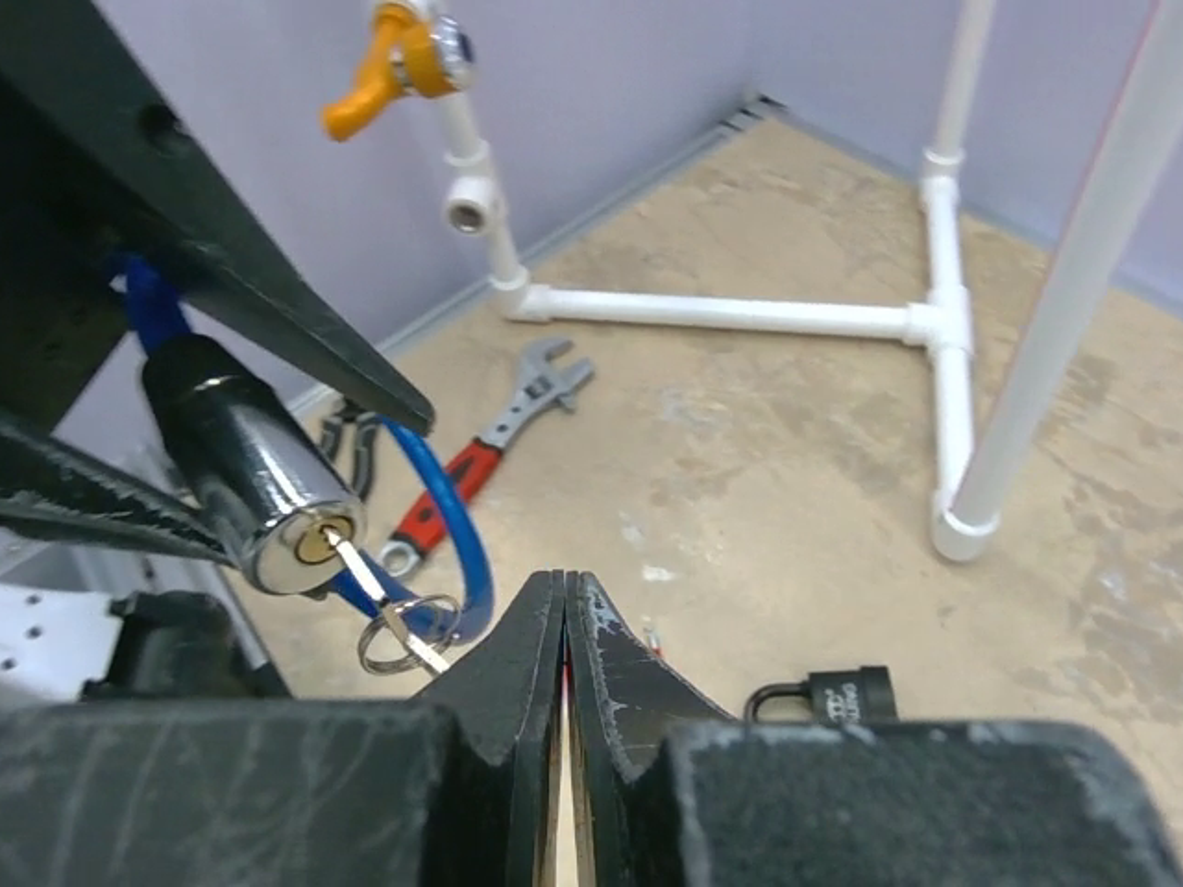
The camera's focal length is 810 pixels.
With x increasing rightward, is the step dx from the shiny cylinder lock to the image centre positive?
yes
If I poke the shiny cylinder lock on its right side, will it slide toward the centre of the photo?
no
